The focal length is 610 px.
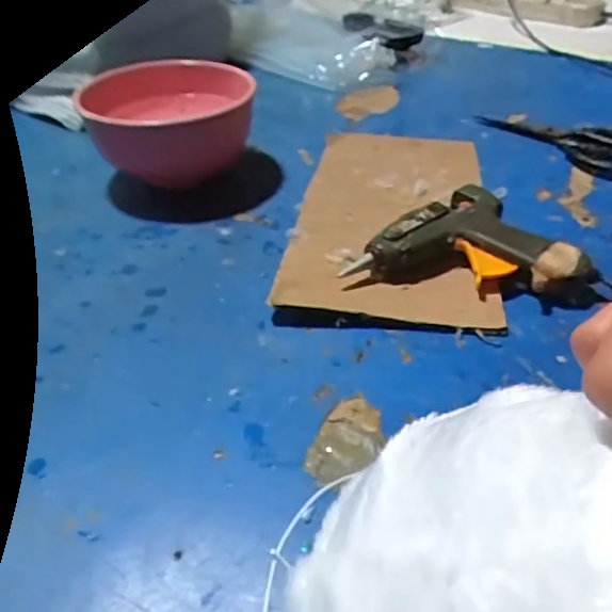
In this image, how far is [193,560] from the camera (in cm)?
26.6

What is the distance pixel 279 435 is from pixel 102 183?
0.326 metres

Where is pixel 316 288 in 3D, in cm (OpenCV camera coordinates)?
(0.7, -1.1, 40.0)

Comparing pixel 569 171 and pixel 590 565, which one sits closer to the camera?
pixel 590 565

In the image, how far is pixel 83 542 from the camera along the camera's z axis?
27.4cm

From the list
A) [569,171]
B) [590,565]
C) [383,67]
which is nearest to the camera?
[590,565]

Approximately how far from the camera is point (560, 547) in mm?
115

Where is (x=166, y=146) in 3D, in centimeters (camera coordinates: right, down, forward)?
(-11.2, -12.8, 49.1)

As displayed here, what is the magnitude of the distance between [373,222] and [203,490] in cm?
25.9

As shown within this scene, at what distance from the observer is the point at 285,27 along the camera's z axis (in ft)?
2.697

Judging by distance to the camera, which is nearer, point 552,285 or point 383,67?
point 552,285

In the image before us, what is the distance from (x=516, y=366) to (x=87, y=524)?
0.799 ft

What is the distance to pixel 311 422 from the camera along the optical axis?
0.326 metres

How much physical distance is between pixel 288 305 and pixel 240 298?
0.148 feet

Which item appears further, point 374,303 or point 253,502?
point 374,303

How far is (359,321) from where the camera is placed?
0.382 m

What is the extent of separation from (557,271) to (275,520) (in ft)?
0.777

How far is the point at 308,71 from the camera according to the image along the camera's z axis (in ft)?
2.483

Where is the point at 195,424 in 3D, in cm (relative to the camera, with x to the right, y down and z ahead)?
(-5.9, 6.4, 32.9)

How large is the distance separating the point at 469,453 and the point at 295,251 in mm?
307

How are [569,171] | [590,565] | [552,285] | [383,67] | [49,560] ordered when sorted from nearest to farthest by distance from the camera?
[590,565] < [49,560] < [552,285] < [569,171] < [383,67]

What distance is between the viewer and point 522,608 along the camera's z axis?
11.2cm

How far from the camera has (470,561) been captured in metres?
0.121
